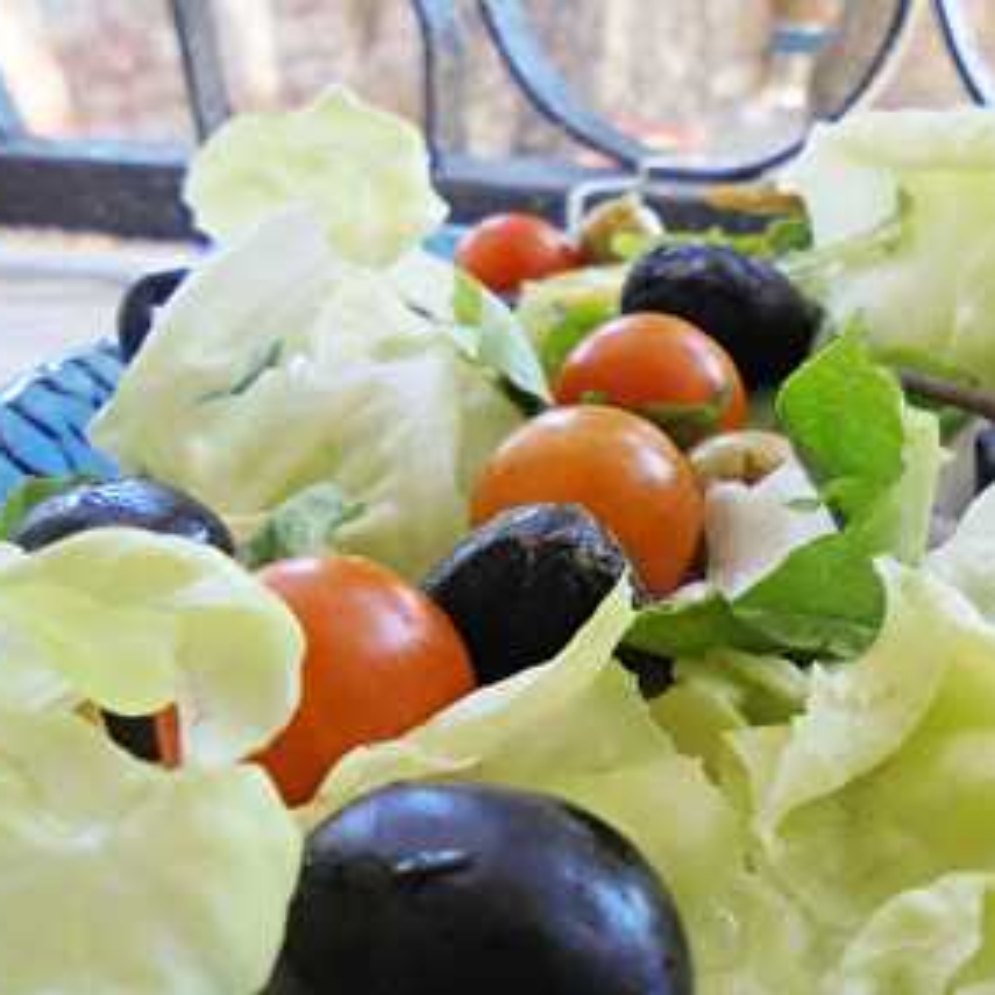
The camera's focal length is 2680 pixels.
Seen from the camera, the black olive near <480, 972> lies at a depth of 16 cm.
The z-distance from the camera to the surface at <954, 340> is 29 cm.
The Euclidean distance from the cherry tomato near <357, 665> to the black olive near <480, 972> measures 4 cm.
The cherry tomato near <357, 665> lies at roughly 20 cm from the camera.
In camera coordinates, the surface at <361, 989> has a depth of 17 cm.
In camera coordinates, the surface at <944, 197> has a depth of 29 cm.
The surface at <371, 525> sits 25 cm from the camera.
